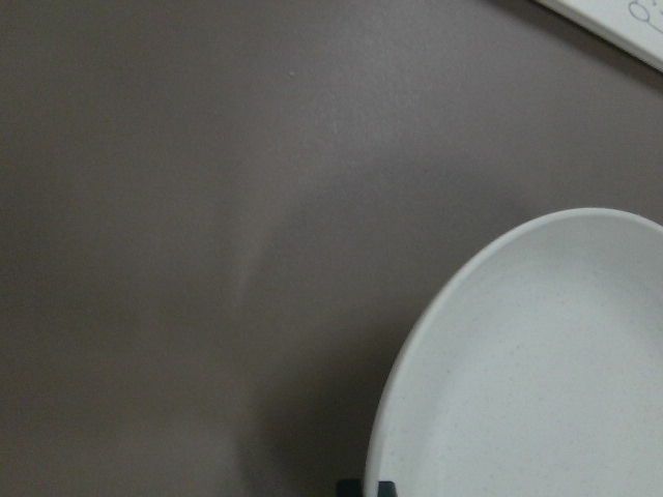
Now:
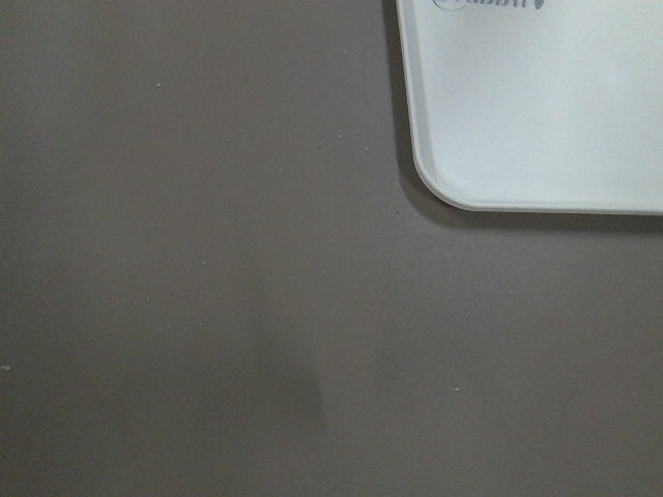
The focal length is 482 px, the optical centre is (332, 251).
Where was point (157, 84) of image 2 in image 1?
out of view
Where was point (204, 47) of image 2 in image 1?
out of view
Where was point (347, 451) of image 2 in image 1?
[155, 110]
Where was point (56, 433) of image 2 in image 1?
out of view
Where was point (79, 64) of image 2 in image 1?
out of view
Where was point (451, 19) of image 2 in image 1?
out of view
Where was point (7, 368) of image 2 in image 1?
out of view
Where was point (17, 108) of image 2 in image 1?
out of view
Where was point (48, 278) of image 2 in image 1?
out of view
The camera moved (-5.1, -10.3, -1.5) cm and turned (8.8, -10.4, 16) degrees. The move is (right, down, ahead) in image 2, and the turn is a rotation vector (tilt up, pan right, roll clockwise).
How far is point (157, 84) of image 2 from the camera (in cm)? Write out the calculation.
Same point in image 1: out of view, so can't triangulate
Depth ≈ 28.2 cm
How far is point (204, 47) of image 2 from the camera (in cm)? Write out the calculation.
Same point in image 1: out of view, so can't triangulate
Depth ≈ 29.6 cm
